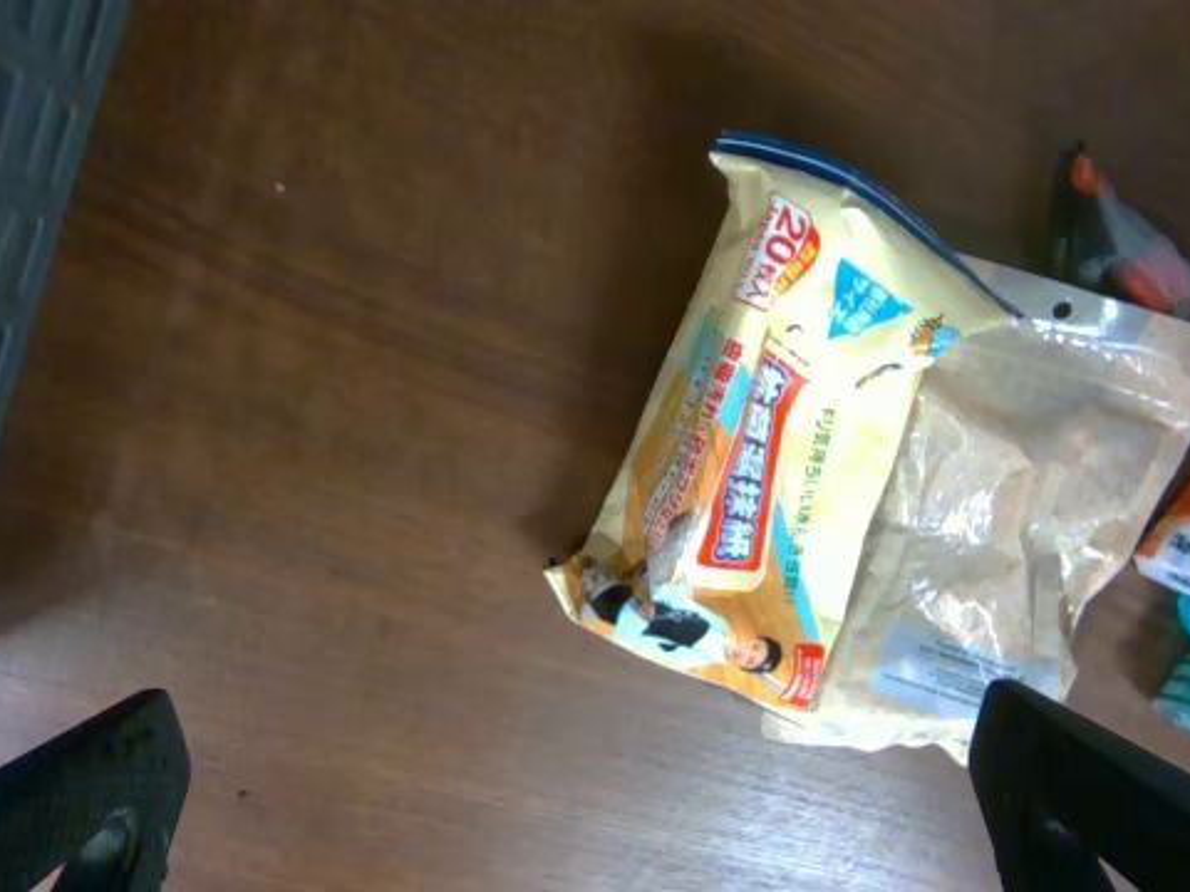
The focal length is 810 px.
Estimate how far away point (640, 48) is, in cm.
32.1
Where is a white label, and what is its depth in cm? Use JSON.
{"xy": [938, 672], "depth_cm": 35.0}
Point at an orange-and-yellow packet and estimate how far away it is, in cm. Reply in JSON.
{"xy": [707, 581], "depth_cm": 29.9}
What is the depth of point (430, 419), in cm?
32.9
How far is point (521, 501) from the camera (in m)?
0.34
